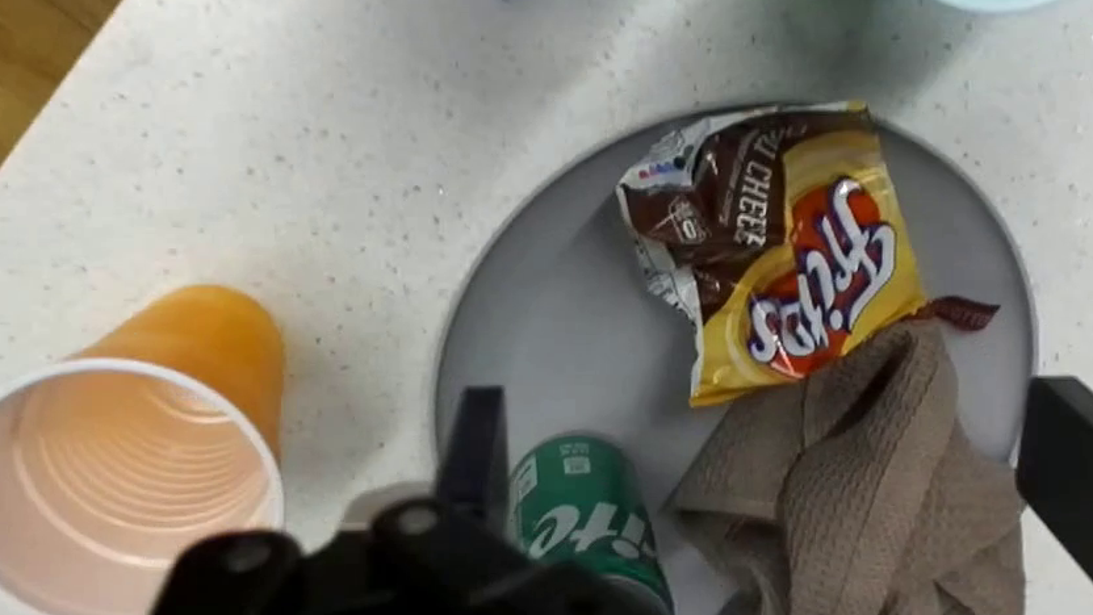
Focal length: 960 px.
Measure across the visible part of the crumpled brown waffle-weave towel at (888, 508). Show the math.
Real span: about 12.9 cm
Edge pixels: (733, 583), (993, 459)
Apparent span = sqrt((993 - 733)^2 + (583 - 459)^2) = 288 px
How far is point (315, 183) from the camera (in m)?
0.367
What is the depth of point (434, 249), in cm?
38.3
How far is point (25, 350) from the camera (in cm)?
37.4
